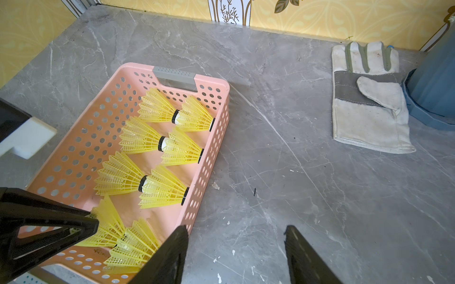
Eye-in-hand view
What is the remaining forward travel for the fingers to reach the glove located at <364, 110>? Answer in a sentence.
Depth-wise, along the approach, the glove located at <364, 110> lies in front of the fingers by 247 mm.
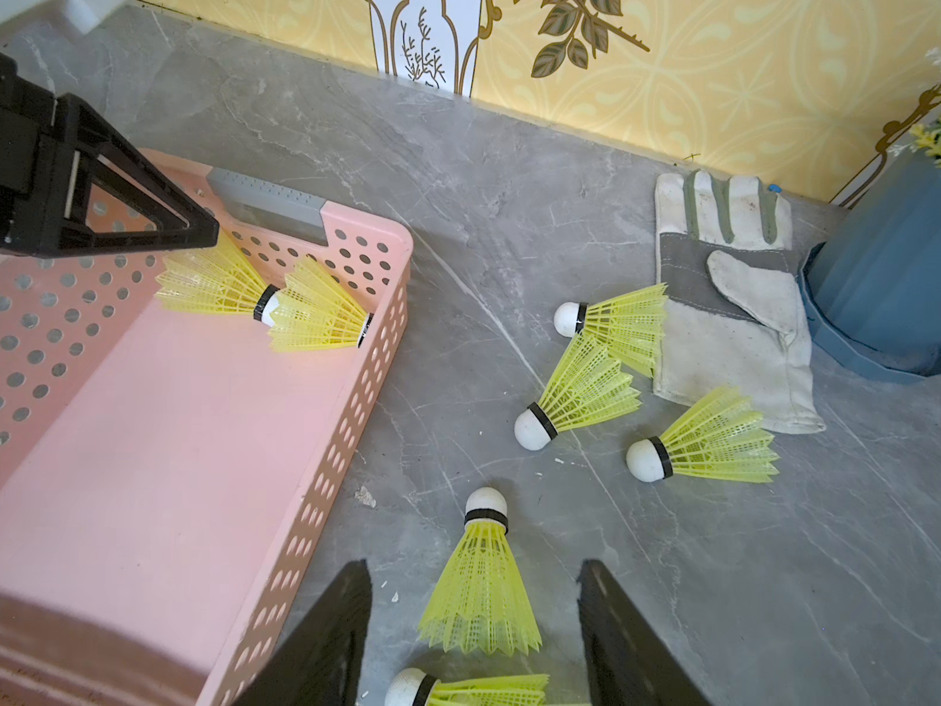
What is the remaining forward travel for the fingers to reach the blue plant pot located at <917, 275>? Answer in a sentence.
Depth-wise, along the approach, the blue plant pot located at <917, 275> lies in front of the fingers by 209 mm.
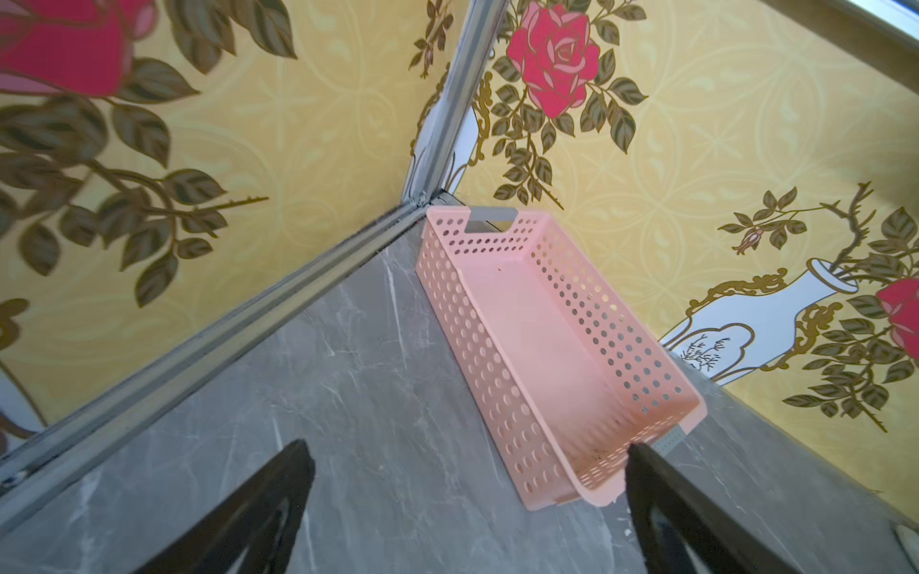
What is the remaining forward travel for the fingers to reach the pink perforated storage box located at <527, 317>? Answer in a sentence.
Depth-wise, along the approach, the pink perforated storage box located at <527, 317> lies in front of the fingers by 301 mm.
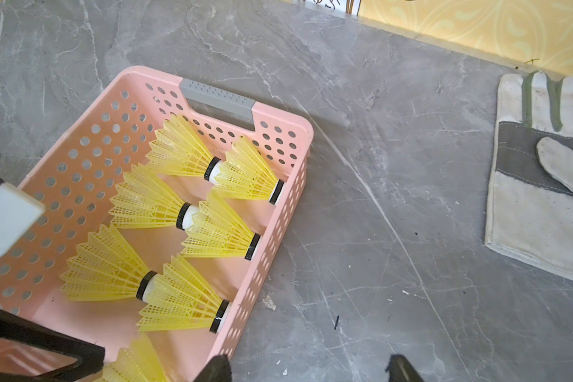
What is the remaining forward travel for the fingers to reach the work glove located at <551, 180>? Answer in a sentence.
Depth-wise, along the approach, the work glove located at <551, 180> lies in front of the fingers by 242 mm.
